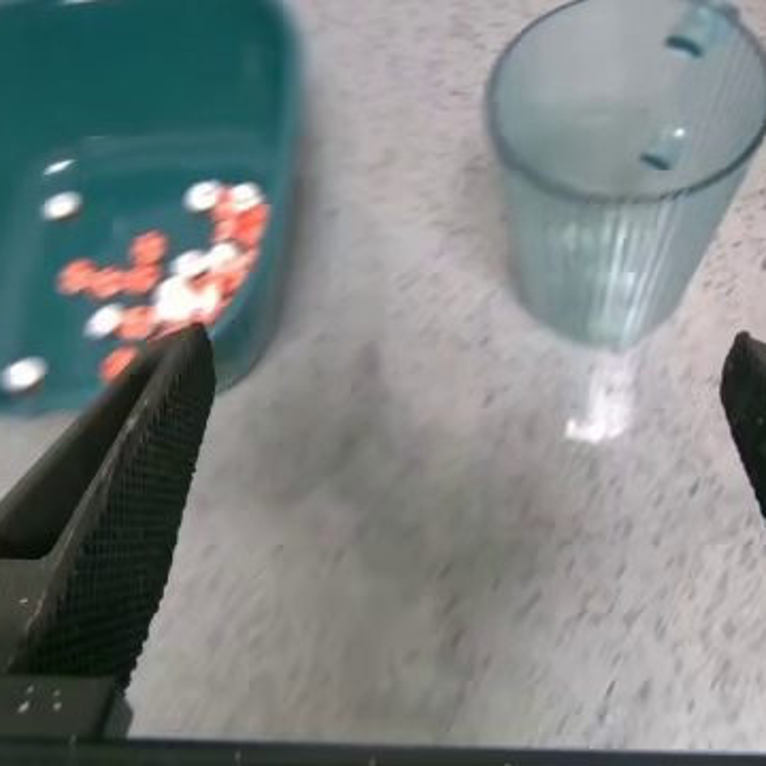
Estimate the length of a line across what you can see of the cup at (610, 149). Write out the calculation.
Real size ≈ 8.1 cm
Edges: (487, 87), (724, 208)
Size in the image = √((724 - 487)² + (208 - 87)²) = 266 px
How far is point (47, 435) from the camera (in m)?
0.320
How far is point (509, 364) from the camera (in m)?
0.291
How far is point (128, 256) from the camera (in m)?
0.347
